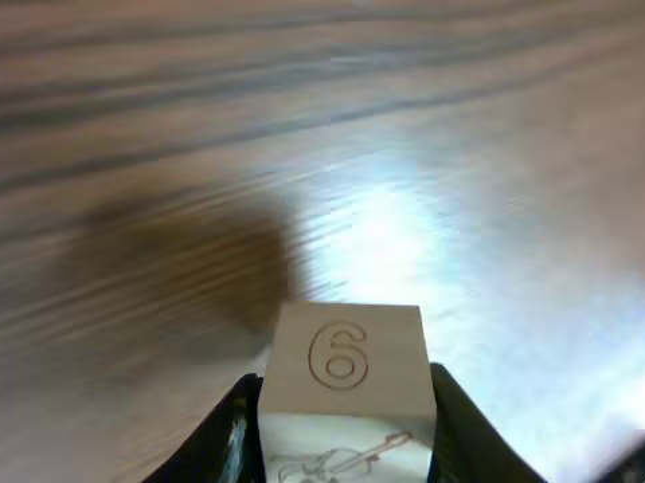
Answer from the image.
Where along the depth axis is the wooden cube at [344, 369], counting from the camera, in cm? 7.3 cm
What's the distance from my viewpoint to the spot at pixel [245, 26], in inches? 3.2 in
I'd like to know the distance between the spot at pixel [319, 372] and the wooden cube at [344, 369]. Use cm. 0.4 cm
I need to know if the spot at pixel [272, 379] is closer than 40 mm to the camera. No
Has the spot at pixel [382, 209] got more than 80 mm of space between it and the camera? Yes
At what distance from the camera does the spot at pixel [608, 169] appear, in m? 0.155 m
